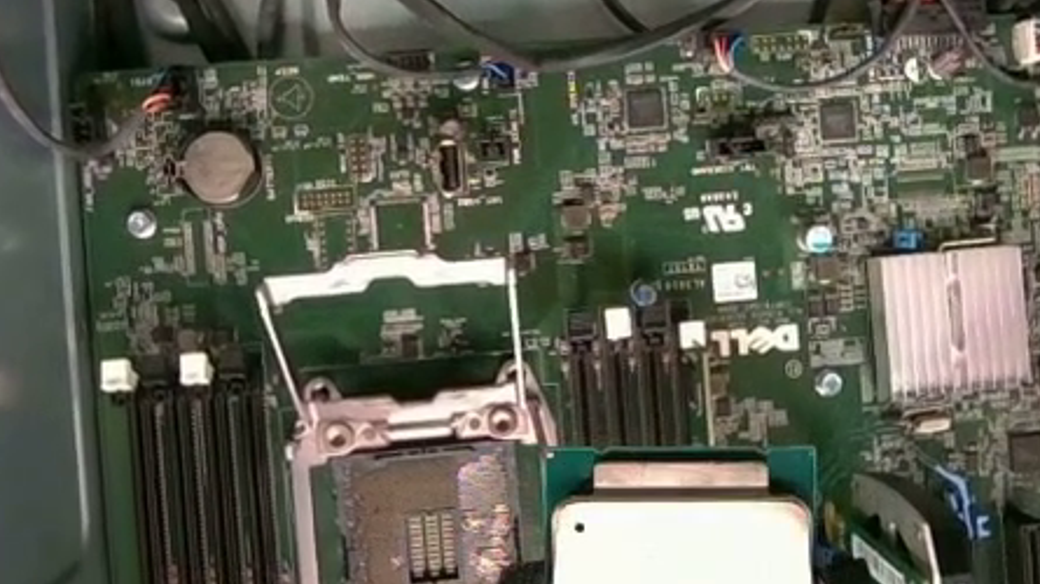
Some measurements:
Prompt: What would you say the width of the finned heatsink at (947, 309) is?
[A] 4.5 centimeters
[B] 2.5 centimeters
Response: [A]

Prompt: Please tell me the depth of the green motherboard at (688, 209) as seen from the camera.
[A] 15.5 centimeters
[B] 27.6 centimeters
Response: [B]

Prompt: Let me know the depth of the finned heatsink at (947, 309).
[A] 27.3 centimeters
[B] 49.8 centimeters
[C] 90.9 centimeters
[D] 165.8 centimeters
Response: [A]

